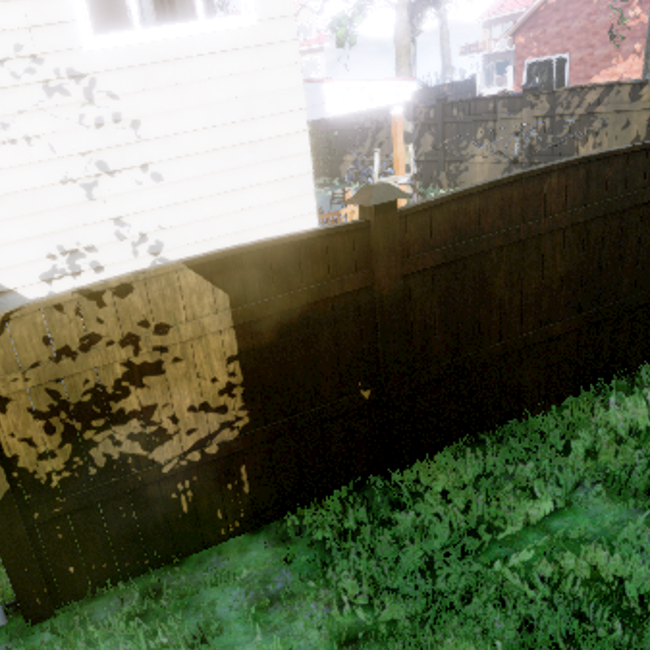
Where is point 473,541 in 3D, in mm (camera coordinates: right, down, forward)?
(1053, 1622, 4769)

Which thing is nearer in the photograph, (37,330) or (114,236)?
(37,330)

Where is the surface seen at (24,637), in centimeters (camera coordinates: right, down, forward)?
(-222, 231, 408)

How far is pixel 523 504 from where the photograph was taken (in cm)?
518

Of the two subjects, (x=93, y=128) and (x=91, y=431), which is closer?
(x=91, y=431)

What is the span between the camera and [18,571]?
403 cm

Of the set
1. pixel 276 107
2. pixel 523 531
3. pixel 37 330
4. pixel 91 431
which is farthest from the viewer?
pixel 276 107

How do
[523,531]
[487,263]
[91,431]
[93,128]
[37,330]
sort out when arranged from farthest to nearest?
[93,128]
[487,263]
[523,531]
[91,431]
[37,330]

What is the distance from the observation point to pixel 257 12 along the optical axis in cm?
717

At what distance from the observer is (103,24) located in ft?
29.5

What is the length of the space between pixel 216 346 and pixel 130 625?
214 centimetres

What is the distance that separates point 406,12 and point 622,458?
45.6 ft

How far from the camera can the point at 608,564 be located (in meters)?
4.53

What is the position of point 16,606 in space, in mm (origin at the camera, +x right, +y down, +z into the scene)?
(-2358, 2157, 4236)

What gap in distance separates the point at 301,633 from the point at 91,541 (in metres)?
1.69

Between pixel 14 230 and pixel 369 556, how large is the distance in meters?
4.88

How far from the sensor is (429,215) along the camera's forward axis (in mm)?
5231

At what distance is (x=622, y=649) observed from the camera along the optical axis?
388 centimetres

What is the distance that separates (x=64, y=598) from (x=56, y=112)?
4828 mm

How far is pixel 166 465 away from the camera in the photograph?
4.52 meters

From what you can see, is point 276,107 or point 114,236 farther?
point 276,107

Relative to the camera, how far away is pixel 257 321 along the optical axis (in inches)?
183

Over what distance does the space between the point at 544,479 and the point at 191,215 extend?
4647mm
